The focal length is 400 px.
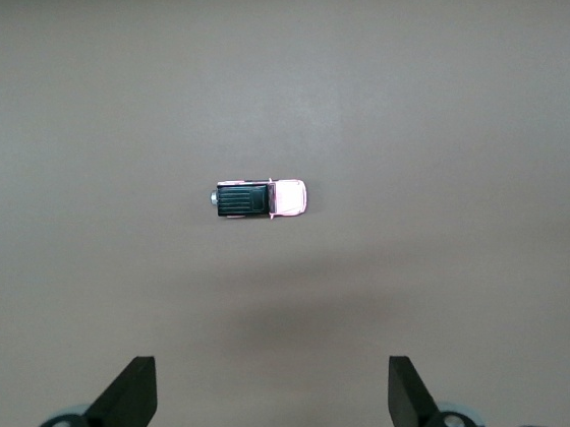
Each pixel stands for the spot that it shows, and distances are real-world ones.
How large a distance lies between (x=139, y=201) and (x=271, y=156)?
0.207 metres

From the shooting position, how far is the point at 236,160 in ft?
1.914

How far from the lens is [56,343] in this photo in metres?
0.620

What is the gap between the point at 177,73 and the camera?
0.574 m

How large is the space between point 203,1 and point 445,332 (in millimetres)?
608

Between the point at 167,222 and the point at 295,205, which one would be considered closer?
the point at 295,205

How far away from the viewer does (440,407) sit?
0.605 metres

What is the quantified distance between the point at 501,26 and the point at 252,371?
0.630 m

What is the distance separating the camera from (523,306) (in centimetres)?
58.7

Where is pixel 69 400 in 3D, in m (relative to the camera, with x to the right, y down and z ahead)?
(-0.339, 0.294, 0.628)

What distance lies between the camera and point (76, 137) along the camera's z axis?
0.588 meters

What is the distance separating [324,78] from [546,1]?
0.333 m

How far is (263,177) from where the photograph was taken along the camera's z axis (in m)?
0.585

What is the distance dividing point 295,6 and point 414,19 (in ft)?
0.561

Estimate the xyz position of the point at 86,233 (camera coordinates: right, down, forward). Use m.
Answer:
(-0.299, 0.030, 0.602)

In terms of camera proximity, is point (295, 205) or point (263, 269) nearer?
point (295, 205)

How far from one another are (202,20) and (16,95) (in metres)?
0.293

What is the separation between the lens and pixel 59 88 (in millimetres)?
582

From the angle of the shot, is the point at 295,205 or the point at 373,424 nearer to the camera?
the point at 295,205

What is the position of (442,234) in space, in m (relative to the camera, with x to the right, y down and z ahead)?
(0.235, 0.031, 0.581)

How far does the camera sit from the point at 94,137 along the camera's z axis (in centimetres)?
58.7
